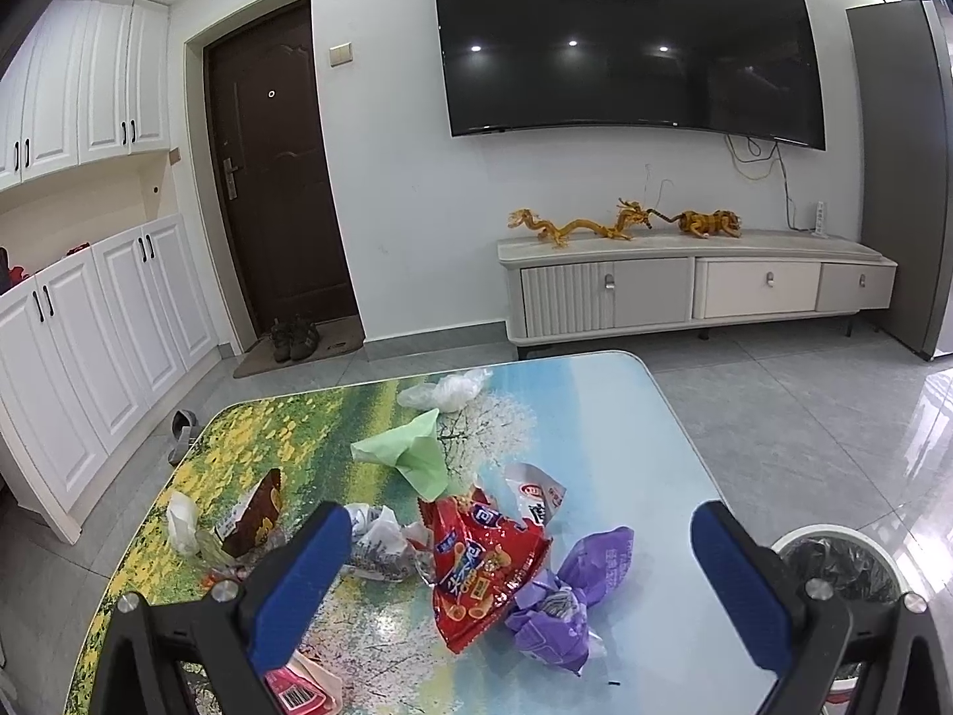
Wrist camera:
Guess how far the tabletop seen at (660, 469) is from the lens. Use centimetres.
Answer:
31.1 cm
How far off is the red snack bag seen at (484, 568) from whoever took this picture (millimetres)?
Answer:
210 mm
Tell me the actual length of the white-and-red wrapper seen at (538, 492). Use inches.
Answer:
1.8 in
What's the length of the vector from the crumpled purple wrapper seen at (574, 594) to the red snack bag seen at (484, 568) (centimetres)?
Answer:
5.3 cm
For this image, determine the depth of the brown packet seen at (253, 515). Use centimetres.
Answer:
26.2 cm
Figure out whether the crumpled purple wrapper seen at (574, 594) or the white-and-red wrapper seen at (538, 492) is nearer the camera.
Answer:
the crumpled purple wrapper
